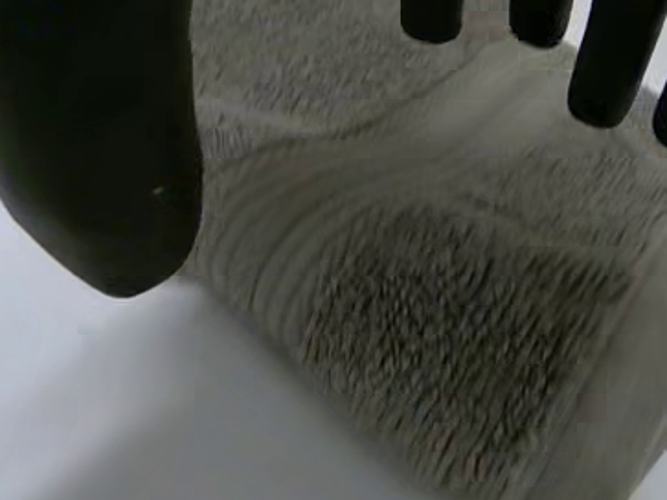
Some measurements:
From this vantage point, how far off is the spot at [351, 460]?
A: 0.378 metres
B: 0.156 metres
C: 0.242 metres
D: 0.100 metres
Answer: B
How far off is the spot at [348, 436] from whoever took this picture?
A: 0.158 metres
B: 0.228 metres
Answer: A
Depth check: which is nearer the camera, the spot at [203, 265] or the spot at [199, 454]?
A: the spot at [199, 454]
B: the spot at [203, 265]
Answer: A
Depth of the spot at [327, 460] from the viewer?
A: 0.154 metres
B: 0.108 metres
C: 0.076 metres
D: 0.219 metres
Answer: A
